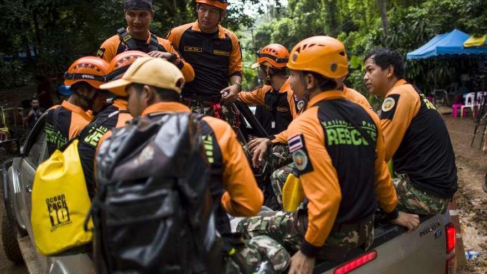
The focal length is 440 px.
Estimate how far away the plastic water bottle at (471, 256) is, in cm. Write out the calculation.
Endpoints: (465, 255), (479, 254)
Physical size ~ 16.5 cm
Size in pixels = sqrt((479 - 465)**2 + (255 - 254)**2) = 14 px
Distance from the camera = focal length * physical size / size in pixels = 440 * 16.5 / 14 = 518.6 cm
